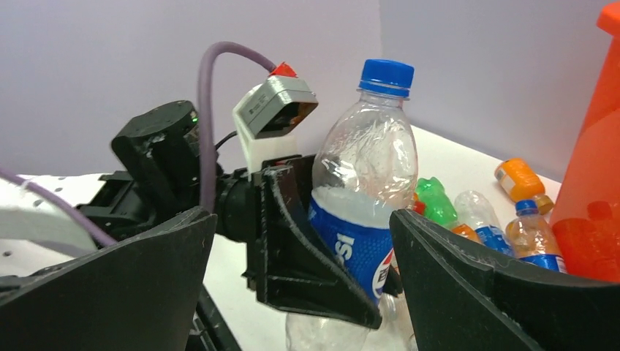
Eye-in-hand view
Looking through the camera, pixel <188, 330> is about 120 mm away.
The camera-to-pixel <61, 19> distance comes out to 464 mm.
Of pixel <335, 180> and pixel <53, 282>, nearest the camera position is pixel <53, 282>.
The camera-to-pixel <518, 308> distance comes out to 61 mm.
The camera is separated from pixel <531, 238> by 475 mm.
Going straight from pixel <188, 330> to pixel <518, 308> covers 110 mm.
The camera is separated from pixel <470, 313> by 79 mm.
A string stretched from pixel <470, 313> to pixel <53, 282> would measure 93 mm.
